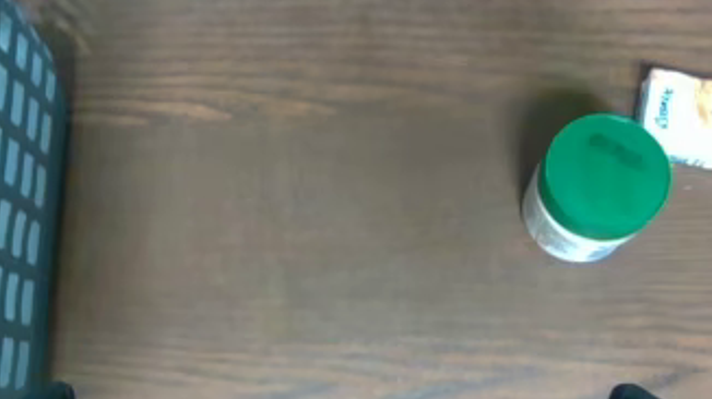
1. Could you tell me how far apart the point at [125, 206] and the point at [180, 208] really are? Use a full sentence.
Taking depth into account, the point at [125, 206] and the point at [180, 208] are 3.9 centimetres apart.
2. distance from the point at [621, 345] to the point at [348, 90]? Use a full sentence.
The direct distance between the point at [621, 345] and the point at [348, 90] works out to 24.0 centimetres.
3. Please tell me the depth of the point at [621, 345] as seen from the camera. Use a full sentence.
The camera is separated from the point at [621, 345] by 43.5 centimetres.
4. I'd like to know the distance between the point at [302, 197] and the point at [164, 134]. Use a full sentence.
Taking depth into account, the point at [302, 197] and the point at [164, 134] are 11.0 centimetres apart.
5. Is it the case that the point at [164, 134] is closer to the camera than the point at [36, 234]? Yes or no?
No
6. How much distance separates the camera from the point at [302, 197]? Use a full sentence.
The estimated depth of the point at [302, 197] from the camera is 47.4 centimetres.
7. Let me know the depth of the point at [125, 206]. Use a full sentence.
The range from the camera to the point at [125, 206] is 48.1 centimetres.
